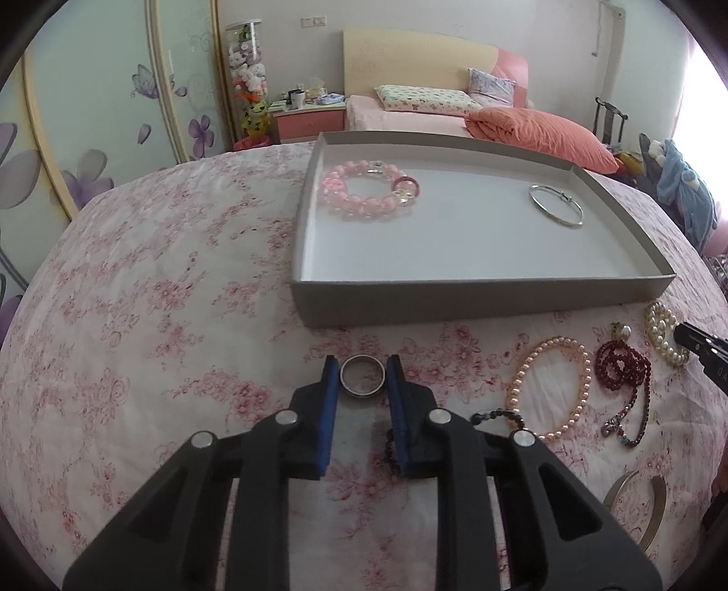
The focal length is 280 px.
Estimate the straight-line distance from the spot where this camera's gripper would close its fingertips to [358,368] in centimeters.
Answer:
0.2

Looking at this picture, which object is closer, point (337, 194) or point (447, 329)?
point (447, 329)

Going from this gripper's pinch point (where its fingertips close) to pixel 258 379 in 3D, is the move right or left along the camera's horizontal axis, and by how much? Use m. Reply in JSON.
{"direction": "left", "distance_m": 0.051}

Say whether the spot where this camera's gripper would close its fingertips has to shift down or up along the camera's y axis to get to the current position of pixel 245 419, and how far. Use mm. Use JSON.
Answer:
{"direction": "down", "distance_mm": 22}

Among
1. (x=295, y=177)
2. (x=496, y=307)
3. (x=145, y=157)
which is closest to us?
(x=496, y=307)

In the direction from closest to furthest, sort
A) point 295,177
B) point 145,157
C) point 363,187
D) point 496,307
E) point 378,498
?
point 378,498 < point 496,307 < point 363,187 < point 295,177 < point 145,157

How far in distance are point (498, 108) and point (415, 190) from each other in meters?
1.30

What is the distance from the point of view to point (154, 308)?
151 mm

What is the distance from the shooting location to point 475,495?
0.151ft

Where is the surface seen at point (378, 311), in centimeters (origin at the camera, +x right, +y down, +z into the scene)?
(0.7, 0.7, 13.4)

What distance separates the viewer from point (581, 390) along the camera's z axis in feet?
0.38

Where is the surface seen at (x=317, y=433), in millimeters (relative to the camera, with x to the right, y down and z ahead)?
(-13, 39, 73)

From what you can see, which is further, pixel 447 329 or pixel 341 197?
pixel 341 197

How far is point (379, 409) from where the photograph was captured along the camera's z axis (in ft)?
0.39

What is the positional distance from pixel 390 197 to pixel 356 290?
117 mm

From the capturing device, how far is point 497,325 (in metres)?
0.15

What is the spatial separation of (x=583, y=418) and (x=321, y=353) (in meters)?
0.15

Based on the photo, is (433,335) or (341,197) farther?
(341,197)

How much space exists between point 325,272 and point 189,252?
0.11m

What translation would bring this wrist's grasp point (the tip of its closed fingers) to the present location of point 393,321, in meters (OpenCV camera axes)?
(0.016, -0.022, 0.012)

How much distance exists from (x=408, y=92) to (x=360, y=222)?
5.941 ft

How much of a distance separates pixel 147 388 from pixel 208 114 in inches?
75.75

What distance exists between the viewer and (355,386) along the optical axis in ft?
0.41

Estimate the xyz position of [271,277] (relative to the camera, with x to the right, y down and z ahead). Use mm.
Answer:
(-57, -12, 168)

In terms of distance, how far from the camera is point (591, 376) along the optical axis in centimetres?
12.1

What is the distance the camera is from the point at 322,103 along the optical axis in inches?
59.74

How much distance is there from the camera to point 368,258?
0.577ft
